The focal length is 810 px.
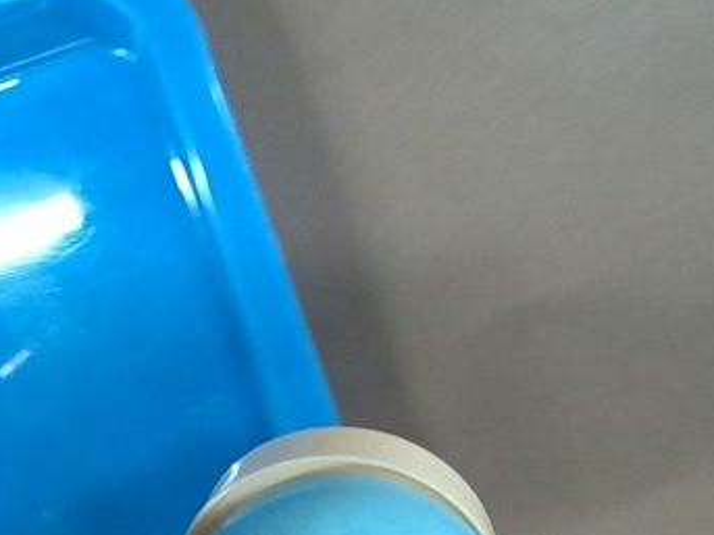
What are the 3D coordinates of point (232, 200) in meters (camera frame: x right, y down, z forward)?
(-0.031, -0.017, 0.204)

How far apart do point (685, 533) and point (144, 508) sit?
0.17m

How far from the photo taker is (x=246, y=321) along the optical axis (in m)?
0.21

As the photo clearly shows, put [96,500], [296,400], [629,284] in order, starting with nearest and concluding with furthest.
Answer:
[296,400] < [629,284] < [96,500]

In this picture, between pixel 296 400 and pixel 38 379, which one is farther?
pixel 38 379

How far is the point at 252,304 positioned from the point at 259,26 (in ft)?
0.26

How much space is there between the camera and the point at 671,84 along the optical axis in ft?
0.73

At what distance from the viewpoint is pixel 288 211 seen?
23.6cm

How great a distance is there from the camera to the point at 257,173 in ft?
0.77

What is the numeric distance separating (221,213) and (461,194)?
6.9 cm

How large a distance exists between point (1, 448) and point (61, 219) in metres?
0.07

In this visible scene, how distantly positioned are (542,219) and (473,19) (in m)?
0.06

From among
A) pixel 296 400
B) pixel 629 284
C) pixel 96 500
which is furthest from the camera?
pixel 96 500

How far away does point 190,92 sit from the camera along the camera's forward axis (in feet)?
0.66

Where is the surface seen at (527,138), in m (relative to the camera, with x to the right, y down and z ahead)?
(0.048, -0.037, 0.227)

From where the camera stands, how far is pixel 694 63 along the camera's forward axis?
0.22 metres

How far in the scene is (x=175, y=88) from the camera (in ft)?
0.66

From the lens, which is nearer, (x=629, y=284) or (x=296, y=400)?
(x=296, y=400)

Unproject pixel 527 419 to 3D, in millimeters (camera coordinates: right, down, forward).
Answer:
(51, 46, 239)

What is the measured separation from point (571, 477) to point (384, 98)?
12.6cm

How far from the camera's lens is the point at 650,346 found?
0.23 m

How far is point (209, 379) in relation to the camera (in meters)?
0.24
